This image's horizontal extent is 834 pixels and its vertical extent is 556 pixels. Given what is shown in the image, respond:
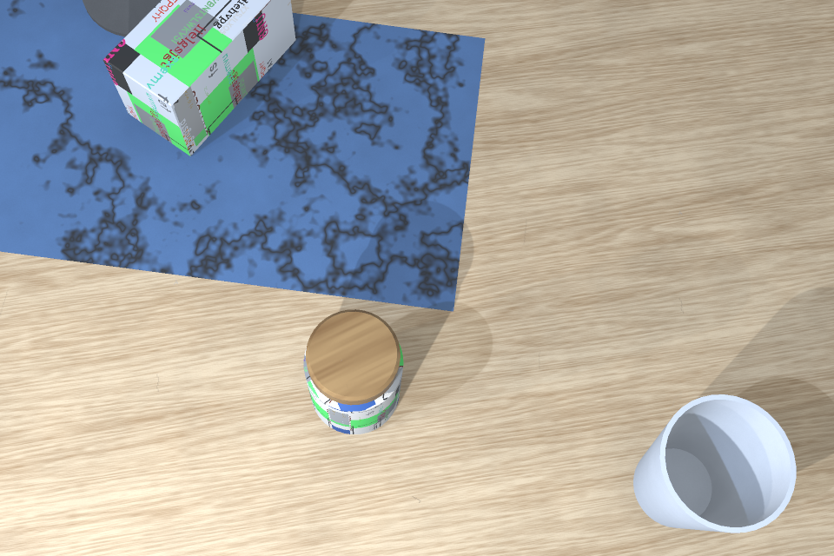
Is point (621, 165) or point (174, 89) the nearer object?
point (174, 89)

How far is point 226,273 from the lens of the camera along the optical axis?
2.187 feet

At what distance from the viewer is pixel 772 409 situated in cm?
65.2

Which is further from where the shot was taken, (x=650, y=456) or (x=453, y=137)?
(x=453, y=137)

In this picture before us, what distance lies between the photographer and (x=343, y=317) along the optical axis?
556 millimetres

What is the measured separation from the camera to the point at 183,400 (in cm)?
63.5

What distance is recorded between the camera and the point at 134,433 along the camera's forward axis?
62.6 cm

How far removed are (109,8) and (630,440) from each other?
0.507 metres

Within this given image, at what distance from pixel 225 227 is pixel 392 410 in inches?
7.23

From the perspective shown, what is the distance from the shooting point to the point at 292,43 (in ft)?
2.402

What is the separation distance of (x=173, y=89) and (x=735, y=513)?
0.450m

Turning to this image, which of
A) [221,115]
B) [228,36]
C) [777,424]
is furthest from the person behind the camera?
[221,115]

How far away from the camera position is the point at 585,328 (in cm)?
66.6

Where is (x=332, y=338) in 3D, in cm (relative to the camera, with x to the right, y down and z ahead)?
(-4.9, 3.5, 55.1)

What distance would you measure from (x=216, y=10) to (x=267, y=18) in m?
0.037

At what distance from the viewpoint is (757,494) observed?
1.853 ft

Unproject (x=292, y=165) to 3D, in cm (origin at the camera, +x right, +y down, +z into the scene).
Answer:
(-9.2, -8.3, 69.8)

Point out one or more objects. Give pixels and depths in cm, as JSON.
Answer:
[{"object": "box", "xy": [197, 62], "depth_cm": 63.9}, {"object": "cup", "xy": [717, 468], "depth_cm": 61.9}]
